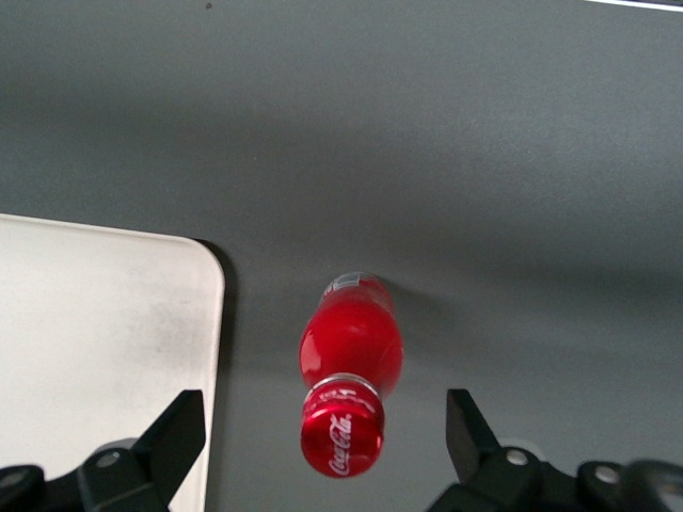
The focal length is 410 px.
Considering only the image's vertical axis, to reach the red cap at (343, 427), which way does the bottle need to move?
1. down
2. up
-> 1. down
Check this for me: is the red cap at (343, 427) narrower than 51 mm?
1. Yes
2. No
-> 1. Yes
